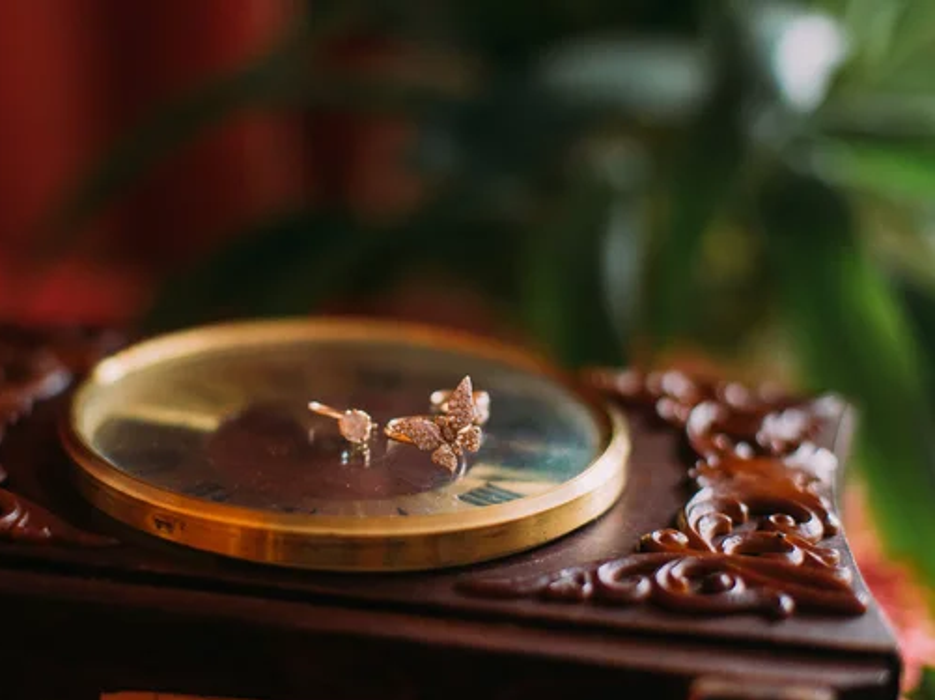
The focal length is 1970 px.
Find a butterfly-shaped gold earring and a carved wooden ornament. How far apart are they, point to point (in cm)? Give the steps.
Butterfly-shaped gold earring: at (443, 428), depth ≈ 33.3 cm
Carved wooden ornament: at (725, 512), depth ≈ 32.6 cm
Difference in the image plane ≈ 4.8 cm
Depth difference = 33.3 − 32.6 = 0.7 cm
Total distance = √(difference in the image plane² + depth difference²) = √(4.8² + 0.7²) = 4.9 cm
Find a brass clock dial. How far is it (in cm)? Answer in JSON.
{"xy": [295, 465], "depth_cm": 33.1}
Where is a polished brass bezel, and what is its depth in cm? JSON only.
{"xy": [338, 532], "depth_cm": 30.3}
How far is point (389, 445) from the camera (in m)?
0.336
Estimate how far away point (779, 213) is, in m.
0.447
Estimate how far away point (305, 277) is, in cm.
48.1
